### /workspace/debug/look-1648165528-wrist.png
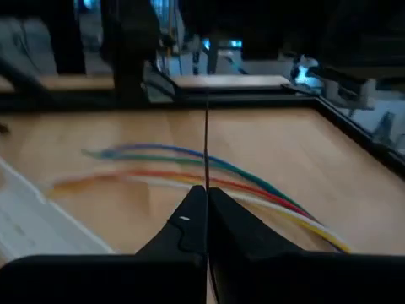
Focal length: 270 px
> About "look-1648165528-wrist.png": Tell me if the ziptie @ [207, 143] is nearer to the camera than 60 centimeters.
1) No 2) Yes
2
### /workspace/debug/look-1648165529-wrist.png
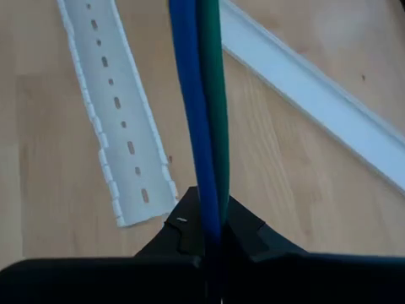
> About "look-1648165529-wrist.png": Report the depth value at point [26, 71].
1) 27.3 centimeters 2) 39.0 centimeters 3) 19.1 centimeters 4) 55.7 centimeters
1
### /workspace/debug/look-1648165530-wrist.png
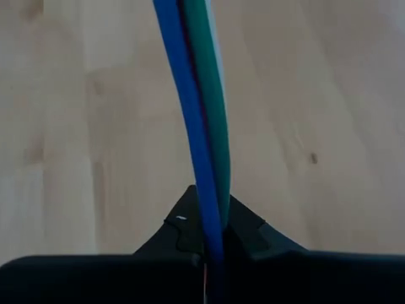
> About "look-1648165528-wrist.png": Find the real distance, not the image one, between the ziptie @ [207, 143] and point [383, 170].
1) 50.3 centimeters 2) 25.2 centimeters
2
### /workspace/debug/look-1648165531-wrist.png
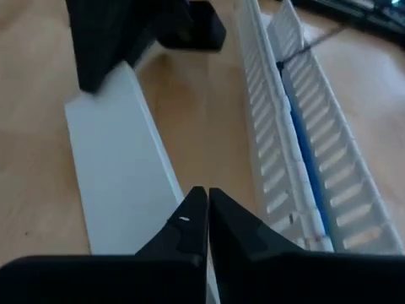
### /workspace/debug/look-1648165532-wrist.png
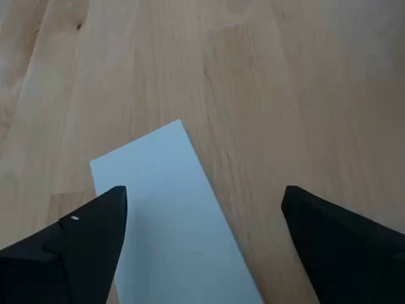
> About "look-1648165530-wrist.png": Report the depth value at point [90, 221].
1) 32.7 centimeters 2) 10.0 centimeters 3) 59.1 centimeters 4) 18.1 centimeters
4
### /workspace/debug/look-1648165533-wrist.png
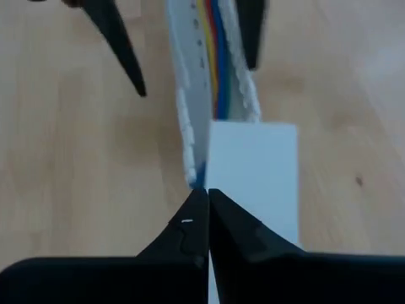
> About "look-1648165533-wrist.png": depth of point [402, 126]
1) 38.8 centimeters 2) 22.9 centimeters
2
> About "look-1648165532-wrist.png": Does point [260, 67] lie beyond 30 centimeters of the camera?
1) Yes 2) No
2
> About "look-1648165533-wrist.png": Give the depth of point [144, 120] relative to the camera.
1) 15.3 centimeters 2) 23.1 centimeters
2
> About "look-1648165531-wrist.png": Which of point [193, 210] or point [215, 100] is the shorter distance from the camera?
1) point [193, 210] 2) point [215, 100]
1
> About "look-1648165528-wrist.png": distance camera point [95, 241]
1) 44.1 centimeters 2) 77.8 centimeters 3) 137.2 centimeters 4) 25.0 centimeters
4
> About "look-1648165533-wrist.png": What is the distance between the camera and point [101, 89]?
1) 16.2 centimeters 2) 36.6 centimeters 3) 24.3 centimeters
3
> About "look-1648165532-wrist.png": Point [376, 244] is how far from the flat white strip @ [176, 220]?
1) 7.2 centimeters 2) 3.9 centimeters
1
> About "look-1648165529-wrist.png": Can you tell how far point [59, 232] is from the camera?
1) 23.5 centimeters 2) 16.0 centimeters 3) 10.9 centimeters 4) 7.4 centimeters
1
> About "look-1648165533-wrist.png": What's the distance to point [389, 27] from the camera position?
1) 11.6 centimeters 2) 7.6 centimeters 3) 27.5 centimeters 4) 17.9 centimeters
3
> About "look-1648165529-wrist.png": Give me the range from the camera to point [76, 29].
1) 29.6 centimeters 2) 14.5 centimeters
1
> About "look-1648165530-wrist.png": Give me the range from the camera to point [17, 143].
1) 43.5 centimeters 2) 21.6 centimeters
2
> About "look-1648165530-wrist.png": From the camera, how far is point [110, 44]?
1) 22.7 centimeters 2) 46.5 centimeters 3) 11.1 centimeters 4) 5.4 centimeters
1
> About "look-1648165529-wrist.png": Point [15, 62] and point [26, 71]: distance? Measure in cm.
1.6 centimeters
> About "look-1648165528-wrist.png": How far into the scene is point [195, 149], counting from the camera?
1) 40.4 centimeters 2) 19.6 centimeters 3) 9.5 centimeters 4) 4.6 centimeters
1
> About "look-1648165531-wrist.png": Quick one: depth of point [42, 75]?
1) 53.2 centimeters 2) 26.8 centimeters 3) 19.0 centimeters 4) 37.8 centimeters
3
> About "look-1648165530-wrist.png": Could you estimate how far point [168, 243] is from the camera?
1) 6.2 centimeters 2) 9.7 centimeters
1
